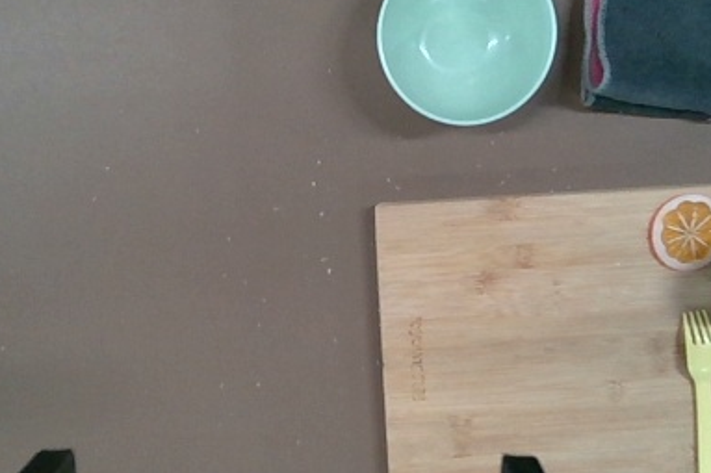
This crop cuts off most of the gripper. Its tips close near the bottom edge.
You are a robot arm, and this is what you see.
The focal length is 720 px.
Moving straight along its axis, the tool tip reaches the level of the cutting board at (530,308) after 0.374 metres.
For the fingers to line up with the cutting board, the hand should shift 0.156 metres right.
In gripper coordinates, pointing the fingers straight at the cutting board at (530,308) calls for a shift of 0.156 metres right and 0.058 metres down.
